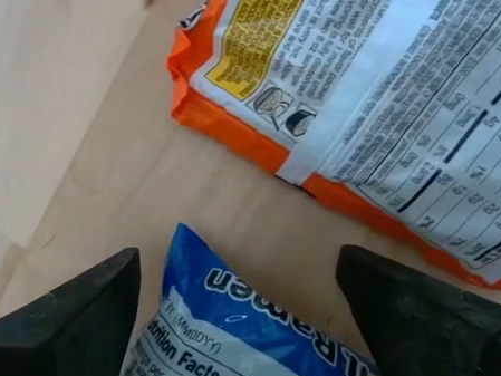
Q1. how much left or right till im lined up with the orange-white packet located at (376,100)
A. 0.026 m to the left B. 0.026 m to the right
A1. B. 0.026 m to the right

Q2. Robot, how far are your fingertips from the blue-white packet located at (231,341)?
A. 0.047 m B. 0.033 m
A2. B. 0.033 m

